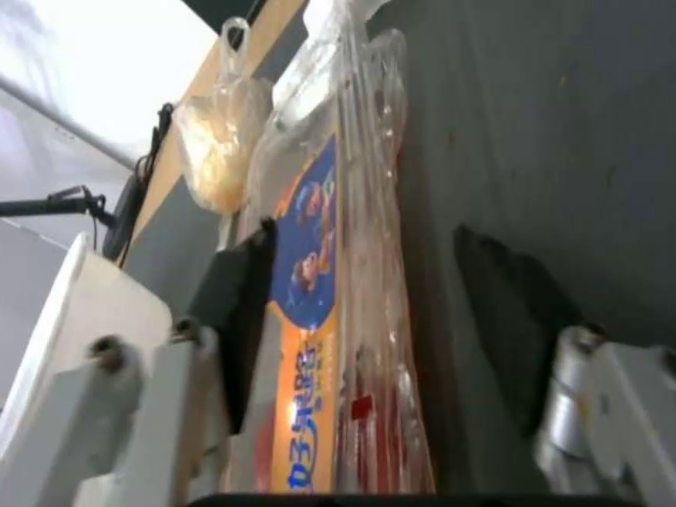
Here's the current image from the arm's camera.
Operator: Is the surface at column 8, row 236 located more distant from the camera compared to the surface at column 73, row 159? Reply YES or NO.
Robot: YES
Operator: How much distance separates the camera from the surface at column 656, row 246 (millimeters)? Digits only.
Robot: 99
Operator: Distance of the surface at column 504, row 30 from the lens (millimeters)? Digits only.
Robot: 160
Operator: How far does the surface at column 482, row 357 lie from the point of view of this shot (millimeters)? Digits only.
Robot: 124
Operator: Distance from the surface at column 656, row 246 to the surface at column 630, row 56 (millimeters)? Digits only.
Robot: 51
Operator: Tell me the distance from the viewpoint to the surface at column 630, row 56. (in millimeters) Digits only.
Robot: 119
Operator: From where this photo was taken, how far away is the surface at column 645, row 257 (millimeters)? Digits only.
Robot: 100
Operator: I'd like to know the distance between the surface at column 73, row 159 and the surface at column 504, row 30. (in millimeters) Digits only.
Robot: 983
